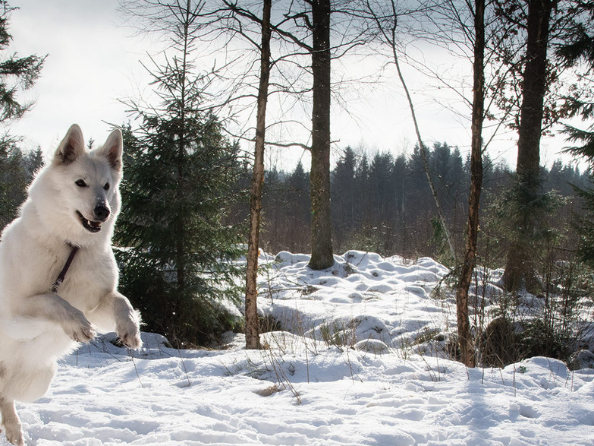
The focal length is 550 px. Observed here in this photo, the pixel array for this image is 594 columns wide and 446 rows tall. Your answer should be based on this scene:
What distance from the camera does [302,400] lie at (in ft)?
15.8

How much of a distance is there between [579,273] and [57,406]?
925 centimetres

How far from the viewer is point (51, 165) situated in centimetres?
333

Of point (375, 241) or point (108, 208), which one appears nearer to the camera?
point (108, 208)

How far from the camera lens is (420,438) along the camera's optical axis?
3986 mm

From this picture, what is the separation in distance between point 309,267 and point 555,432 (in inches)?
408

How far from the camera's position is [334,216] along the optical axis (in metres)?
61.2

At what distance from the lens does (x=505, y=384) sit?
18.2ft

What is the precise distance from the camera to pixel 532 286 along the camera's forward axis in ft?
37.2

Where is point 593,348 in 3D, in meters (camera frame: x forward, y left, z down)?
(8.85, -4.17, 1.83)

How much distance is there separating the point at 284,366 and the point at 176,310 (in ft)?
9.05

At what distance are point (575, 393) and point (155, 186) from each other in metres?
5.65

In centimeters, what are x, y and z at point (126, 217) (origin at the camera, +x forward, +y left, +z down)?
(805, 259, -8)

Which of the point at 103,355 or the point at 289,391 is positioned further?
the point at 103,355

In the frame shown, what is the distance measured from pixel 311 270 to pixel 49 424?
1077 cm

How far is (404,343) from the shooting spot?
29.1ft

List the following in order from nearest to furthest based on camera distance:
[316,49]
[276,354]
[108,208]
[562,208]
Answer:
[108,208]
[276,354]
[316,49]
[562,208]

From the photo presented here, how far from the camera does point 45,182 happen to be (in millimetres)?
3296

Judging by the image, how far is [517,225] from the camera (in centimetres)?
1112

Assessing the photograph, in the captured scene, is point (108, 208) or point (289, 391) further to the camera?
point (289, 391)

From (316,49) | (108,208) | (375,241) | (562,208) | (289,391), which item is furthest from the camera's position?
(375,241)

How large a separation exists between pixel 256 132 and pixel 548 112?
6283 millimetres

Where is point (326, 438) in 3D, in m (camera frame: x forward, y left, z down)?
(3.89, -0.19, 1.50)
